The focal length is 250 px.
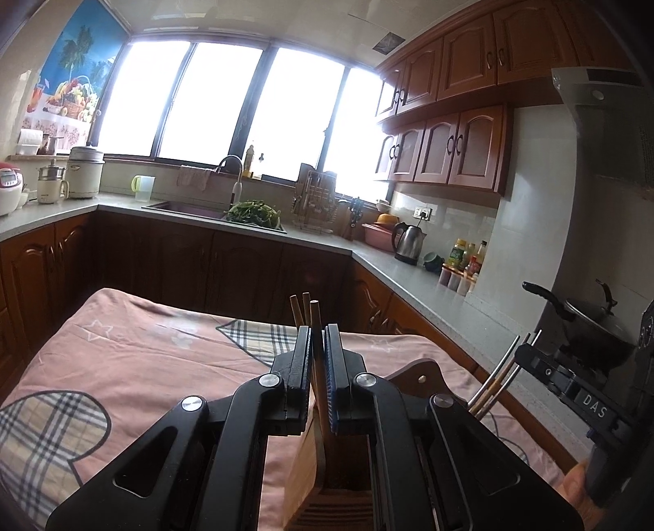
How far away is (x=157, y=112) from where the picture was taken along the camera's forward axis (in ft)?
4.730

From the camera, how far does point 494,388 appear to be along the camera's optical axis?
0.161m

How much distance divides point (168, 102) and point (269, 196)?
3.958 ft

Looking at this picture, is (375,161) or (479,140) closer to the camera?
(479,140)

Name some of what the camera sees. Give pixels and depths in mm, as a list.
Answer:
- pink cloth (135, 360): 283 mm
- wooden holder (413, 377): 160 mm

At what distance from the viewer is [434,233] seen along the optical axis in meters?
1.483

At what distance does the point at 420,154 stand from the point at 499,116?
587 millimetres

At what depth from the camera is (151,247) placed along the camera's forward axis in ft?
3.555

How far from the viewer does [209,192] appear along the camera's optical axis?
5.106 ft

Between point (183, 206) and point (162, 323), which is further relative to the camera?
point (183, 206)

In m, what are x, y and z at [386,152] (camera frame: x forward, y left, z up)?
(1.670, -0.528, 0.847)

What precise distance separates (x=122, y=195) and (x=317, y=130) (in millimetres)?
1579

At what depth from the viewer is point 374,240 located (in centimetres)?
167.0

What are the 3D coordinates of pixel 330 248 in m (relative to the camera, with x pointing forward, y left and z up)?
(1.290, -0.078, 0.102)

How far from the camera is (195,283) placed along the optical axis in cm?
120.1

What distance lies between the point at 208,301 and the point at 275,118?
1445 millimetres

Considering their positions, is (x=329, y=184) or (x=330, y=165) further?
(x=330, y=165)

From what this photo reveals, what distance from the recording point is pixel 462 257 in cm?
116.3
